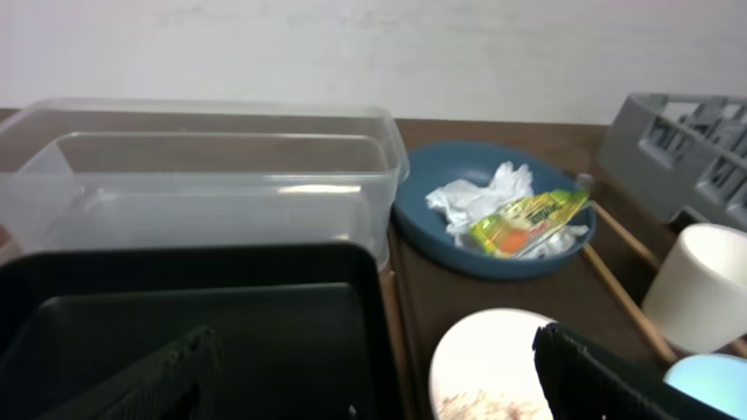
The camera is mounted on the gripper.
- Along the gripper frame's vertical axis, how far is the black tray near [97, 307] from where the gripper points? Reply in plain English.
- For the arm to point straight at the black tray near [97, 307], its up/down shift in the gripper's frame is 12.2 cm down.
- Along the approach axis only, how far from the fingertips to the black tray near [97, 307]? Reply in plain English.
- About 15.6 cm.
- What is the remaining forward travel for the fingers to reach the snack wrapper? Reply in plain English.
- Looks like 23.8 cm.
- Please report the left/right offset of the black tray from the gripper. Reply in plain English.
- For the black tray: 21.4 cm to the left.
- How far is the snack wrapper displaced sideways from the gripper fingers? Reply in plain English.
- Roughly 12.2 cm to the right for the snack wrapper.
